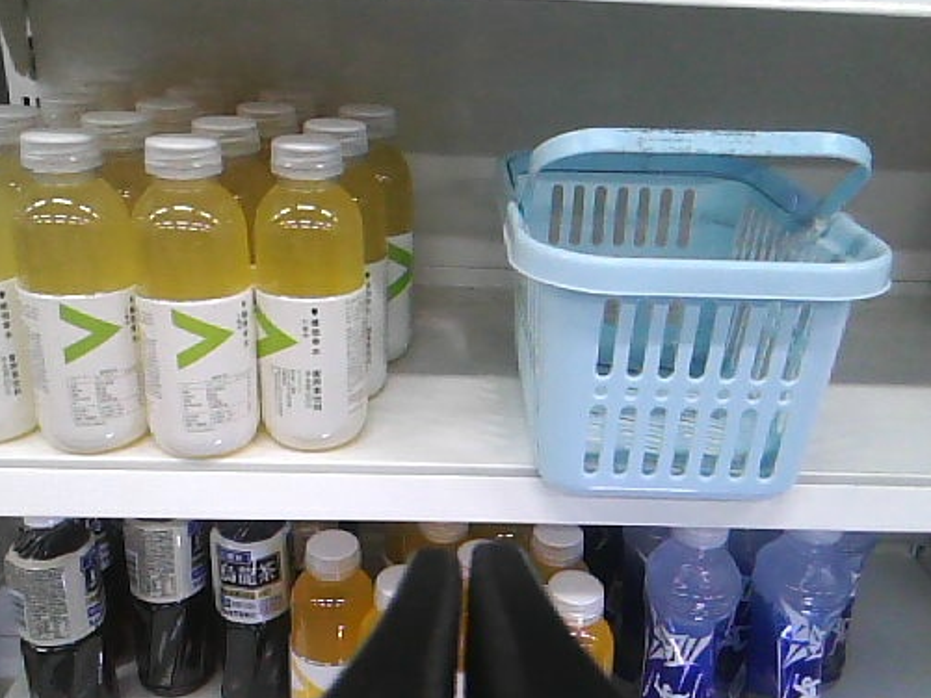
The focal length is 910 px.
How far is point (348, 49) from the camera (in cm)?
77.9
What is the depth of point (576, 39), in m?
0.78
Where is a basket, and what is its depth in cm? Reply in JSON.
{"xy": [688, 283], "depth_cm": 44.2}
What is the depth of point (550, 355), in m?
0.49
